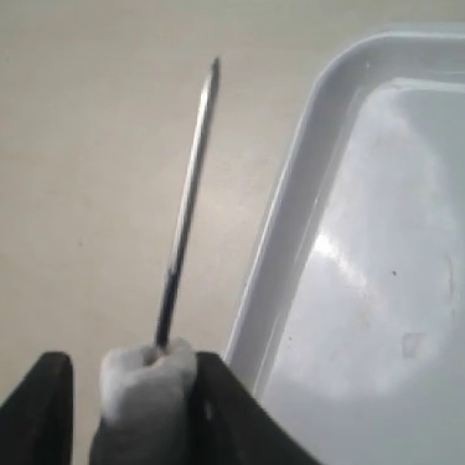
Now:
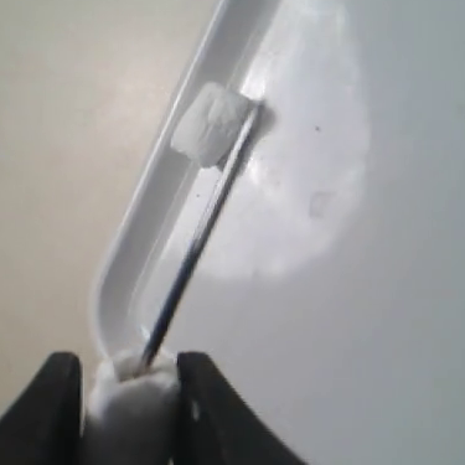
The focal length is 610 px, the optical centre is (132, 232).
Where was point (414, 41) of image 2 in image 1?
out of view
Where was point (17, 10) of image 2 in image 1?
[106, 177]
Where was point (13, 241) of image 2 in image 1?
hidden
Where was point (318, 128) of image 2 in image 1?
[397, 271]
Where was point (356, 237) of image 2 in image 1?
[453, 376]
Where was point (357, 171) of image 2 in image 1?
[443, 312]
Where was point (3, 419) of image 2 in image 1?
on the gripper
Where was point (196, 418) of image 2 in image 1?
on the gripper
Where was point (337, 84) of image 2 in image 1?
[409, 231]
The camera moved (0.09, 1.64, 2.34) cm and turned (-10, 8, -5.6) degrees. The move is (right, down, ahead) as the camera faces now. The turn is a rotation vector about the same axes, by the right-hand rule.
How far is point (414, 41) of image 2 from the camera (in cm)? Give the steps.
In image 1: out of view, so can't triangulate
Depth ≈ 17.8 cm
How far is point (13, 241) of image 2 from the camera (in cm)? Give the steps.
In image 1: hidden, so can't triangulate
Depth ≈ 29.4 cm
